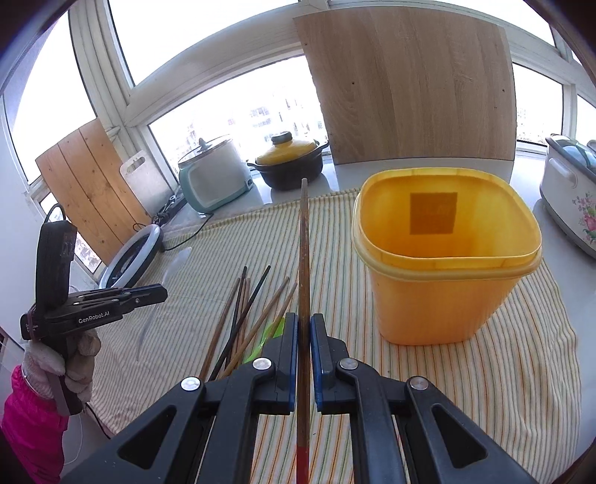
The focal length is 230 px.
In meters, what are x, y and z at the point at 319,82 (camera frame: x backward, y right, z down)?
(-0.403, 0.044, -0.397)

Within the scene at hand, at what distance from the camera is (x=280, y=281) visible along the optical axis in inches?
12.62

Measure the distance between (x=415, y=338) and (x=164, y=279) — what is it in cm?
43.7

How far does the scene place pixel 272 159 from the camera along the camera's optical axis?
0.460 meters

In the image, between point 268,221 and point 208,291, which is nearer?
point 208,291

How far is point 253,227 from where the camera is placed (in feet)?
1.411

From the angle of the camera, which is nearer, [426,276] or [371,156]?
[426,276]

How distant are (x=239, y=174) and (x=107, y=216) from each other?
40.6 centimetres

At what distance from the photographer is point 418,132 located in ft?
1.442

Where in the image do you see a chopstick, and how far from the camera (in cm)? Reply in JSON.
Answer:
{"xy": [304, 242], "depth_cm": 16.0}

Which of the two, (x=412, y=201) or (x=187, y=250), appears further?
(x=187, y=250)

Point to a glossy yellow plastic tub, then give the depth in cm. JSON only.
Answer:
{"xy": [447, 268], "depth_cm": 10.6}

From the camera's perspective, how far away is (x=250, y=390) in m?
0.065

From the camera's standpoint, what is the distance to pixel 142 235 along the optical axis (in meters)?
0.508

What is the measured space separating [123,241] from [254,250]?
1.534 ft

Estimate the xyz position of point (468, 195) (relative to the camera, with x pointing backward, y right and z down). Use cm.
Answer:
(-16.9, 16.1, -6.0)

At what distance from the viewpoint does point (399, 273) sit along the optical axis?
12.0 centimetres

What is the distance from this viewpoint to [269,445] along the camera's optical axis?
0.171m

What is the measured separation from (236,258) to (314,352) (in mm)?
317
